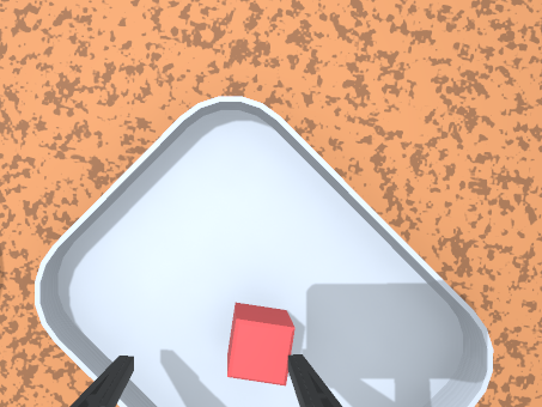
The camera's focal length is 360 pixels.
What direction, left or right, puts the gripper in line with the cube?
right

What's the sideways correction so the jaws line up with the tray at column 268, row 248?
right 2.6 centimeters

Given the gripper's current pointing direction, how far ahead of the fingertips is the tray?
2.9 centimeters

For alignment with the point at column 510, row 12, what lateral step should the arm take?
right 14.0 centimeters

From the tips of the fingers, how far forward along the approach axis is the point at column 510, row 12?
3.3 centimeters

